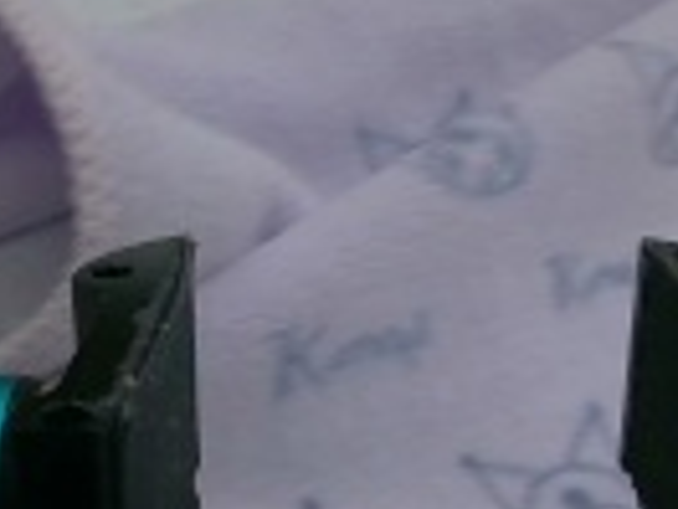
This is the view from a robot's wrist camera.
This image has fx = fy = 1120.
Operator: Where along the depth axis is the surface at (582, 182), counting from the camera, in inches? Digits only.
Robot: 7.6
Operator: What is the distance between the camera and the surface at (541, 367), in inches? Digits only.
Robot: 6.6
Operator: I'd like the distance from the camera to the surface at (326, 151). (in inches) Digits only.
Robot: 7.3
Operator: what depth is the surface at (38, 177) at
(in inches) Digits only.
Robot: 6.6
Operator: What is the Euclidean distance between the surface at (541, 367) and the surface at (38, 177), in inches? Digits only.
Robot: 3.2
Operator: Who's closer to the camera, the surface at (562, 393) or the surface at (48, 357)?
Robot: surface at (48, 357)
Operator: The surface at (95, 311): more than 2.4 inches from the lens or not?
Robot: Yes.
